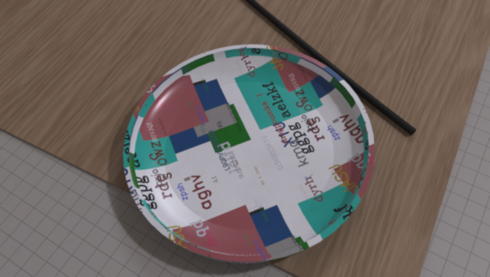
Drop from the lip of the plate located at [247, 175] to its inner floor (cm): 1.3 cm
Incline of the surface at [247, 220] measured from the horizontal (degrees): 0°
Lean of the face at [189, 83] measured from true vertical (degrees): 64°
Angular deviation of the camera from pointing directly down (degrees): 31°
